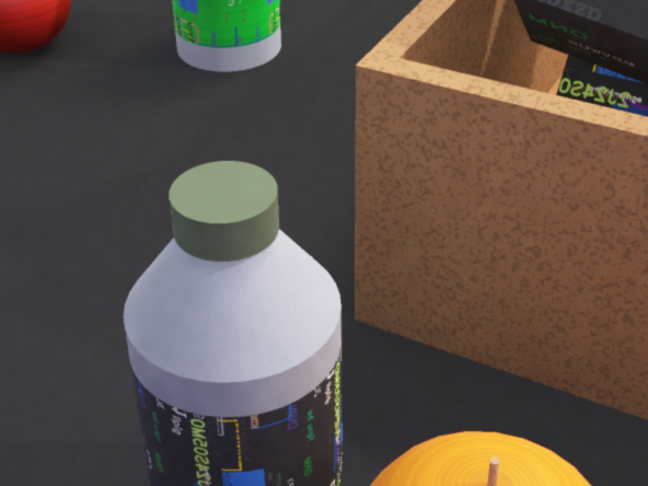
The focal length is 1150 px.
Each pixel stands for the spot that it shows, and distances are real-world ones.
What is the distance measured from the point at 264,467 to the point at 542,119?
0.146 meters

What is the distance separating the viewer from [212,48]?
63.8cm

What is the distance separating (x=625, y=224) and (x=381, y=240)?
0.322 feet

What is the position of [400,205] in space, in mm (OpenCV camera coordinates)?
(29, -14, 432)

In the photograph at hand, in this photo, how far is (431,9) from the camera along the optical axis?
43.9 centimetres

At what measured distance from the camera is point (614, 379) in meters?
0.429

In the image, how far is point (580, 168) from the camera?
38.4cm

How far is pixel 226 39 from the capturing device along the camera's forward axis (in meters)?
0.634

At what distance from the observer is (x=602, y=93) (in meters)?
0.474

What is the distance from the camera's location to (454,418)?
434 mm

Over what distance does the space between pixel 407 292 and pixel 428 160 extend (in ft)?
0.213

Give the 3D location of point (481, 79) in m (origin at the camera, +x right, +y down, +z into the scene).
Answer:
(0.054, -0.057, 0.396)

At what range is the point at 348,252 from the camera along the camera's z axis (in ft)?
1.688

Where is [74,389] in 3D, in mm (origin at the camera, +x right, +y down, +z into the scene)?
(-98, 57, 448)

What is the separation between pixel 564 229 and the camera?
1.318 ft
